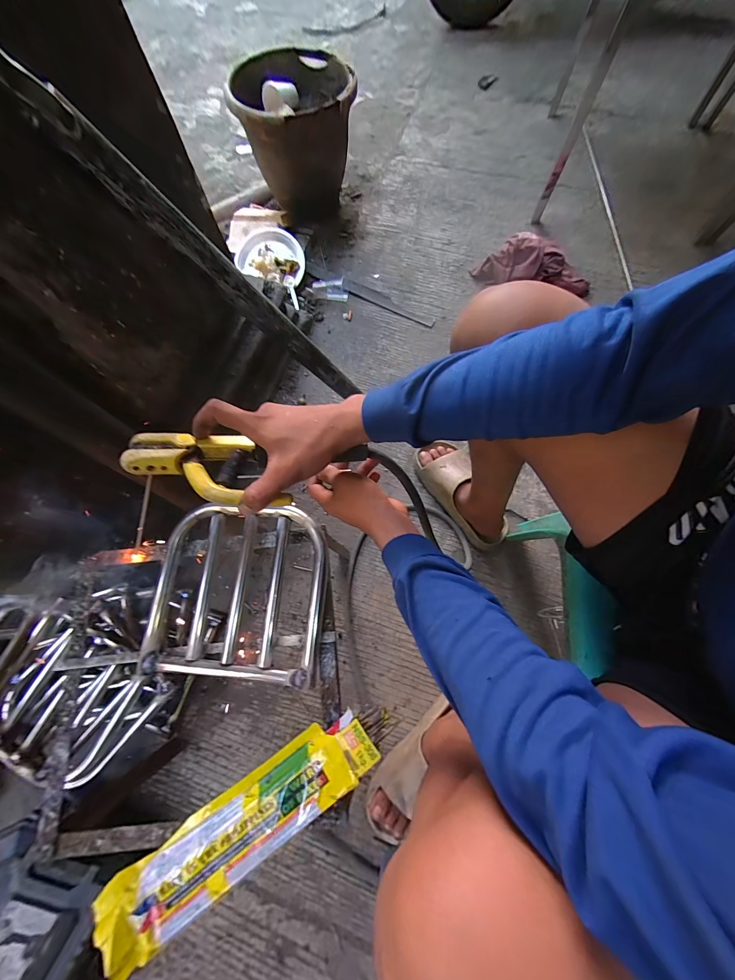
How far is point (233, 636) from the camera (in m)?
0.453
